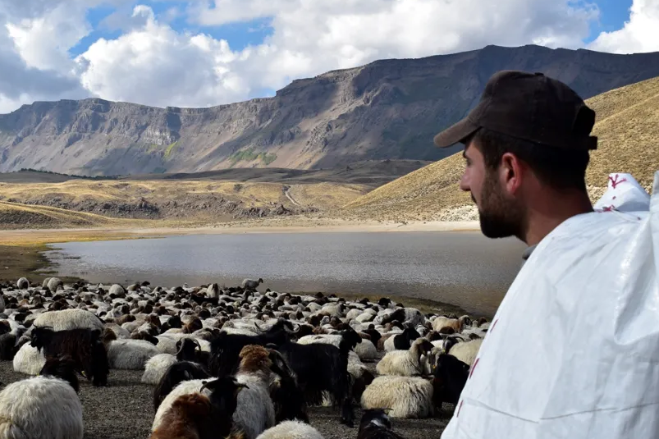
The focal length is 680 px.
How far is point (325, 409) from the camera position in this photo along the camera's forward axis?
389 inches

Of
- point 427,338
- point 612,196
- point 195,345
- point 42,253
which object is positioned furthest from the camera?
point 42,253

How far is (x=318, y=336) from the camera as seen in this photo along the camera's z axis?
1371cm

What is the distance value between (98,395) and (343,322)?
9.08 meters

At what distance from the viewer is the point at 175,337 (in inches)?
545

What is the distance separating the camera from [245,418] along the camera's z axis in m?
6.80

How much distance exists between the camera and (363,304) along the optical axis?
23.6 m

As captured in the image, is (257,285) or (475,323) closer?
(475,323)

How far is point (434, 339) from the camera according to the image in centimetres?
1513

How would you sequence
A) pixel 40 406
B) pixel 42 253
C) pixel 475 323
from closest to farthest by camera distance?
pixel 40 406, pixel 475 323, pixel 42 253

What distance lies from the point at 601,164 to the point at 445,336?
6278cm

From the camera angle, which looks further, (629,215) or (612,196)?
(612,196)

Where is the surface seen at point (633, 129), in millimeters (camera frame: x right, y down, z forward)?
(33761, -10014, 76772)

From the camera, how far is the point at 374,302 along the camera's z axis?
26003mm

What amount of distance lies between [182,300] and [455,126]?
22.3 meters

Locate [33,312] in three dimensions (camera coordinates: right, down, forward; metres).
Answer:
(-8.13, 2.55, 18.17)

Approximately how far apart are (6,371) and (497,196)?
12.0 m

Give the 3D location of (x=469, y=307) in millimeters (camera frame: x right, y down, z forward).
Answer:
(5128, 3220, 24986)

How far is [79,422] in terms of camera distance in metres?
6.56

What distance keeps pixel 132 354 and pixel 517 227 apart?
11.5 meters

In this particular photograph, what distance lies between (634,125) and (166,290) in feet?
215

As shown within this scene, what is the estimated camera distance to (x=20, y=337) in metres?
13.4
